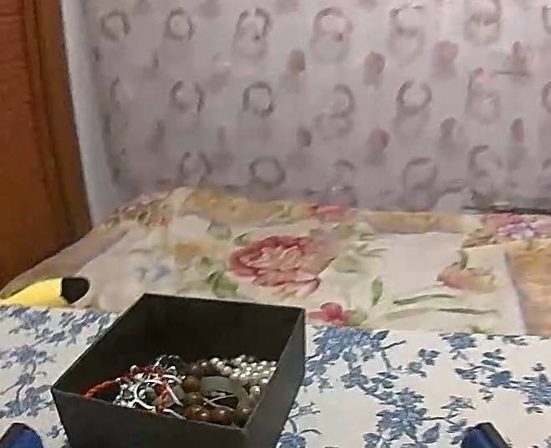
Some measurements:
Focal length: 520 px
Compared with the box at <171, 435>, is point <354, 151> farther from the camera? yes
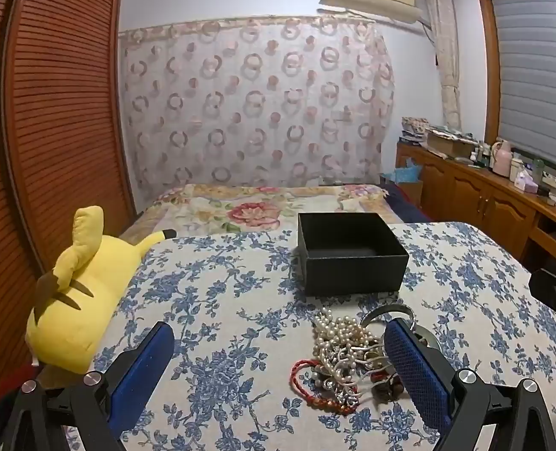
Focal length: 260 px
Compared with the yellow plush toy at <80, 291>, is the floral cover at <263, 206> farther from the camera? yes
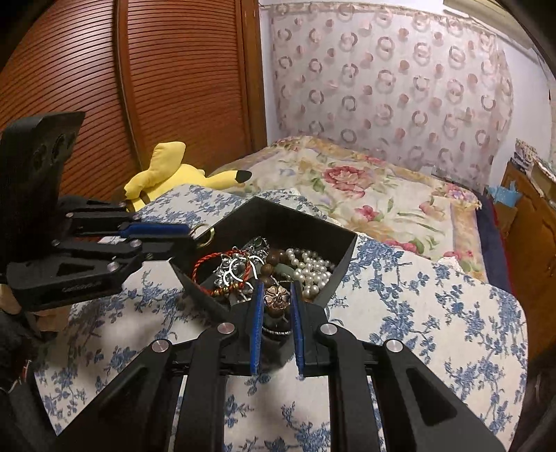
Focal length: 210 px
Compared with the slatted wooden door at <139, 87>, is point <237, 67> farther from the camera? yes
